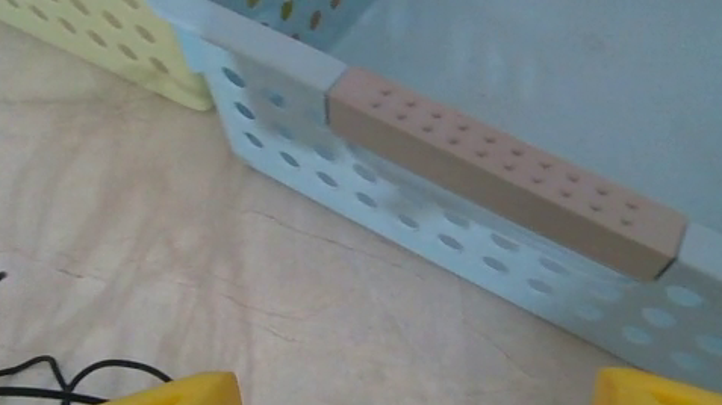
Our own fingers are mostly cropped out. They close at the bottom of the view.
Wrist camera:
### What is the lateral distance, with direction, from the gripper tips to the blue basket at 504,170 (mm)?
Right: 19 mm

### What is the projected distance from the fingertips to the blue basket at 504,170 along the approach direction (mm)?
43 mm

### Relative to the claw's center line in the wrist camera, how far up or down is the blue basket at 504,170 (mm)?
Up: 20 mm

